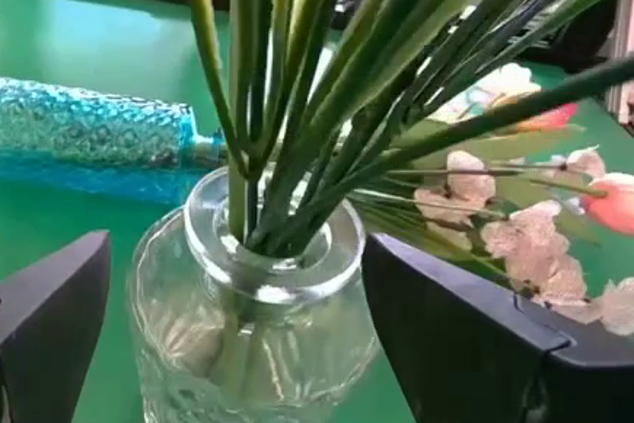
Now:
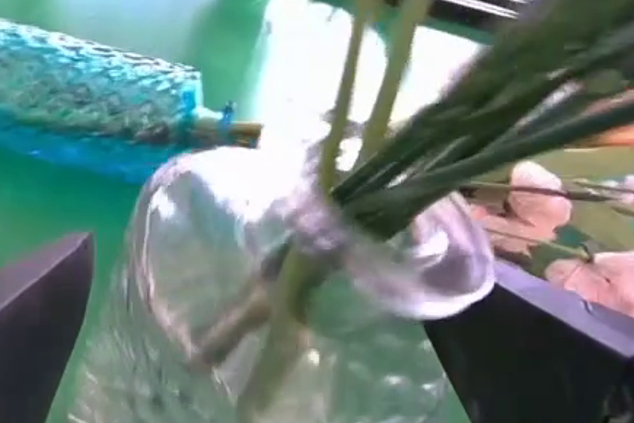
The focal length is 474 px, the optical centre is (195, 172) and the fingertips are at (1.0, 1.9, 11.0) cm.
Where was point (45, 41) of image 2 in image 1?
[70, 96]
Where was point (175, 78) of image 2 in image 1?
[174, 114]
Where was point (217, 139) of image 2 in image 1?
[212, 158]
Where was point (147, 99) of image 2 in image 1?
[154, 133]
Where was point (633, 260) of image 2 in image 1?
[533, 213]
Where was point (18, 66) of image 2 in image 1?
[52, 117]
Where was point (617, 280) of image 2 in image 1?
[525, 230]
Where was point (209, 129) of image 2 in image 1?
[205, 151]
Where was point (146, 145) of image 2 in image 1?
[157, 168]
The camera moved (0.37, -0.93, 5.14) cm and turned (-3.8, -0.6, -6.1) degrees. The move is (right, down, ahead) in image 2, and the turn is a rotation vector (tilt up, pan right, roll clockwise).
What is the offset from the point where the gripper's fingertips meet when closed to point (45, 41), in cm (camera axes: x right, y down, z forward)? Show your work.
Same point in image 1: (70, 96)
Lens distortion: small
Without the rotation = (70, 96) rotated by (3.8, 0.6, 6.1) degrees = (84, 51)
Parallax in x = 84 − 45 = 39 px
Pixels from centre = 84 − 195 = -111 px
Depth = (focal length × move right − pixels from centre × move ahead) / parallax = (474 × 0.37 − (-111) × 5.14) / 39 = (175.38 − (-570.54)) / 39 = 745.92 / 39 = 19.1 cm
Right of the camera = (x − centre x) × depth / focal length = (45 − 195) × 19.1 / 474 = -6.0 cm
Down from the camera = (y − centre y) × depth / focal length = (41 − 172) × 19.1 / 474 = -5.3 cm
Offset = (right, down, depth) − fingertips = (-6.0, -5.3, 19.1) − (1.0, 1.9, 11.0) = (-7.0, -7.2, 8.1) cm
Between the fingers? no
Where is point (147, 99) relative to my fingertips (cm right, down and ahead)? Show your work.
Same point in image 1: (154, 133)
Lens distortion: small
Without the rotation = (154, 133) rotated by (3.8, 0.6, 6.1) degrees = (165, 97)
Parallax in x = 165 − 147 = 18 px
Pixels from centre = 165 − 195 = -30 px
Depth = (focal length × move right − pixels from centre × move ahead) / parallax = (474 × 0.37 − (-30) × 5.14) / 18 = (175.38 − (-154.2)) / 18 = 329.58 / 18 = 18.3 cm
Right of the camera = (x − centre x) × depth / focal length = (147 − 195) × 18.3 / 474 = -1.9 cm
Down from the camera = (y − centre y) × depth / focal length = (99 − 172) × 18.3 / 474 = -2.8 cm
Offset = (right, down, depth) − fingertips = (-1.9, -2.8, 18.3) − (1.0, 1.9, 11.0) = (-2.9, -4.7, 7.3) cm
Between the fingers? no
